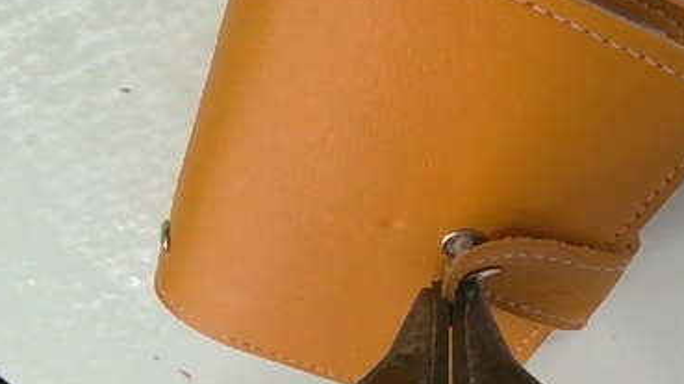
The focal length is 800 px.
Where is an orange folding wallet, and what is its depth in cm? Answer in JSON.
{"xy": [466, 82], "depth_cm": 12.0}
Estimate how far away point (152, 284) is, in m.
0.191
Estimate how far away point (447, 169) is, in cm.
13.1
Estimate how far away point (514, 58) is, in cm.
11.7
